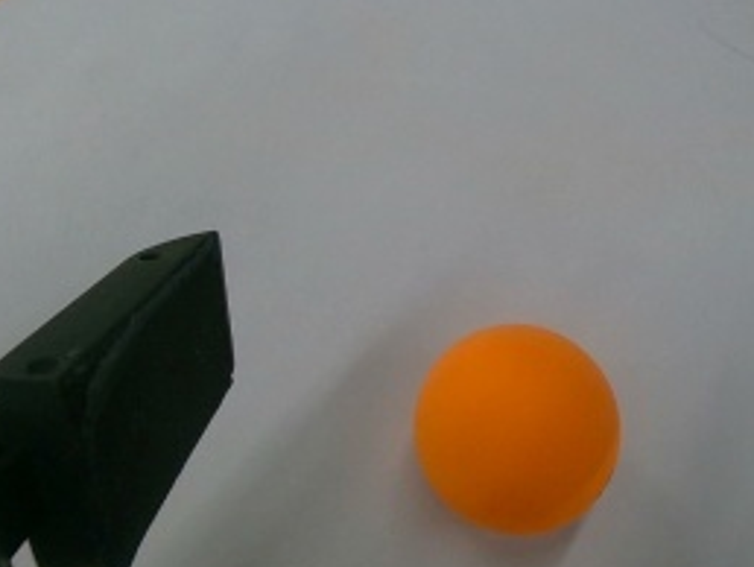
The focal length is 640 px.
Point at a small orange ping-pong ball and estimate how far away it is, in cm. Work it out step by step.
Position in the image: (515, 407)
Edges: (517, 325), (517, 533)
Size in pixels = 533 - 325 = 208 px
Real size ≈ 3.8 cm
Depth = focal length × real size / size in pixels = 640 × 3.8 / 208 = 11.7 cm
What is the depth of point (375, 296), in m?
0.158
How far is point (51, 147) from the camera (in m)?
0.169
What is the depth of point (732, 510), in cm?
14.2
